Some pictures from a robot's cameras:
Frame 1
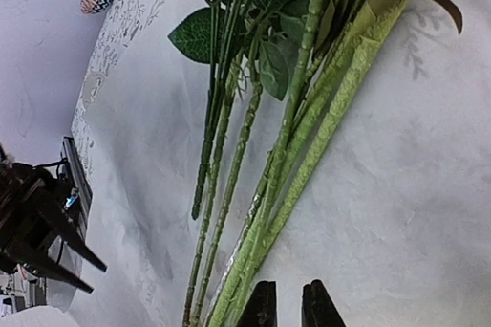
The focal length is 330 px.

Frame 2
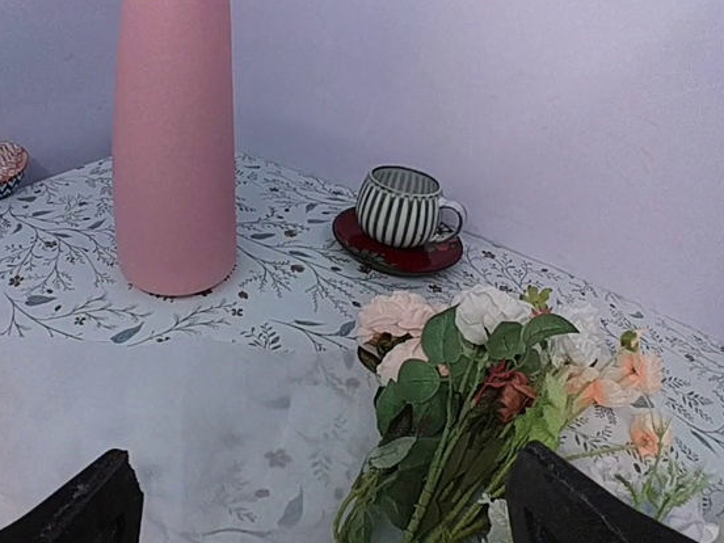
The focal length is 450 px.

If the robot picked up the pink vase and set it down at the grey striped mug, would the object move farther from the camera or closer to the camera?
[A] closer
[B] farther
B

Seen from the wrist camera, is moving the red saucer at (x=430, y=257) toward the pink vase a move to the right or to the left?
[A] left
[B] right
A

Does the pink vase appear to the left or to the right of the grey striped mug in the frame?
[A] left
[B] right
A

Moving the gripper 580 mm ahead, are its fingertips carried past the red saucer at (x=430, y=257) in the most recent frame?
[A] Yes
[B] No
A

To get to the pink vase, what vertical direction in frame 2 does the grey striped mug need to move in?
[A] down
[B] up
B

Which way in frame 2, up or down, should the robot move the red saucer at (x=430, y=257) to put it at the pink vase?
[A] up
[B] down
A

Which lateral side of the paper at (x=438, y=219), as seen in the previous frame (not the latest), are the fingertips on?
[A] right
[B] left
B

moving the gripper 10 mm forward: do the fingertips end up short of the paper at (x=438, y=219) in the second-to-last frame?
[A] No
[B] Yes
B

